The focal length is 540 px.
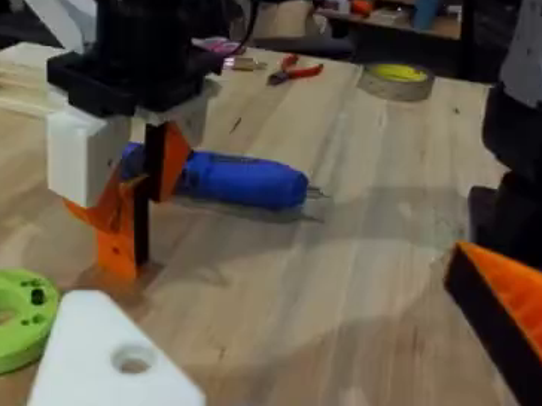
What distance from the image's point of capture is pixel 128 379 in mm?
121

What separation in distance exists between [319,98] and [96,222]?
49.2 centimetres

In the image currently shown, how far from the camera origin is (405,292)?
17.74 inches

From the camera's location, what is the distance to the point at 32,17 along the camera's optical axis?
0.808 meters

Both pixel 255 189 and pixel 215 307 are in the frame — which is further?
pixel 255 189

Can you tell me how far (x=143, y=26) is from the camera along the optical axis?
0.291 metres

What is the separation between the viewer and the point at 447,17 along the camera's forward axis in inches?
95.85

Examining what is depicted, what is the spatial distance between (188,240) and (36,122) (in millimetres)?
301

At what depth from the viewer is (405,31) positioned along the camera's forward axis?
233.0cm

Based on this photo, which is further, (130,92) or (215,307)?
(215,307)

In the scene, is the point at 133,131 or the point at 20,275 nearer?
the point at 20,275

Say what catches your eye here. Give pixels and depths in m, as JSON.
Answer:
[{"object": "bare white holder", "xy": [101, 377], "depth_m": 0.120}]

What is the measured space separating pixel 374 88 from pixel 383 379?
56.2cm

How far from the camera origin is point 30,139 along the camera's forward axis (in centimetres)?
60.3

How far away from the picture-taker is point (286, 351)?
14.87 inches

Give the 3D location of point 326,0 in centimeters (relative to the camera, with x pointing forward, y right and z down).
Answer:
(226.0, 21.9, -81.6)

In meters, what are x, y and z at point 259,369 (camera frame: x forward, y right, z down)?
(0.360, -0.008, 0.111)

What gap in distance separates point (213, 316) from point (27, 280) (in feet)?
0.452
